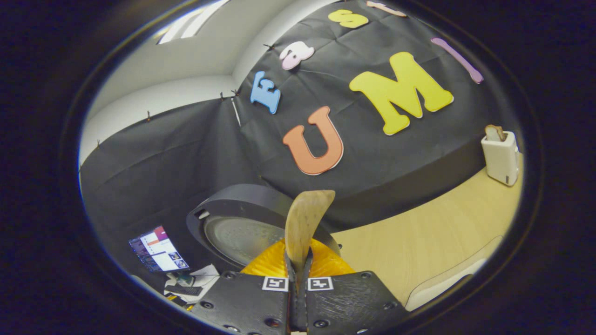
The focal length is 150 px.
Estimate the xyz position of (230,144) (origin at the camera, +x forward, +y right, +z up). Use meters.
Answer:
(1.013, -0.480, 0.295)

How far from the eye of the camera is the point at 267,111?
2.898 feet

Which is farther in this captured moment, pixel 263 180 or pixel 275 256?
pixel 263 180

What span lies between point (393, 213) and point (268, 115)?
950 mm

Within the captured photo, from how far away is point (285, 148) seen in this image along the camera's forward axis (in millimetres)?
889

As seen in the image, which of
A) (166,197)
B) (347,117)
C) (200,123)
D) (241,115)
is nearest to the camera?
(347,117)

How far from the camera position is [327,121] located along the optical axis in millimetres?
662

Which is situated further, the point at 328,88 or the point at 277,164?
the point at 277,164

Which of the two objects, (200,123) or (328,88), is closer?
(328,88)

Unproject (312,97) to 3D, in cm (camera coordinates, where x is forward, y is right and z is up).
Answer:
(66.6, 7.8, 47.2)

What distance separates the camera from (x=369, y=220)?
2.238 feet

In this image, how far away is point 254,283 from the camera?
6.3 centimetres

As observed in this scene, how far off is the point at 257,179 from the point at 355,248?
791 mm

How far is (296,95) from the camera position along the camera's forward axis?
2.340 feet

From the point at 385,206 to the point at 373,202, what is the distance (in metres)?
0.065

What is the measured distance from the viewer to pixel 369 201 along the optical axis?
0.651 metres

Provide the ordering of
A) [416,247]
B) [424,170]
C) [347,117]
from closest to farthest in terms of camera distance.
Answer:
1. [416,247]
2. [424,170]
3. [347,117]

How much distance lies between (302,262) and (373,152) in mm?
606

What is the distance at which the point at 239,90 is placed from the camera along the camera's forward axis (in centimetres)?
100.8

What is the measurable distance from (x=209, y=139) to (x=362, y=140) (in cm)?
98.4

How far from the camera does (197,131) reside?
88.4 centimetres

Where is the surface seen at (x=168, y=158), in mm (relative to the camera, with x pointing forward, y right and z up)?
(760, -885, 169)

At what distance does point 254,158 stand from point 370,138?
2.558 ft
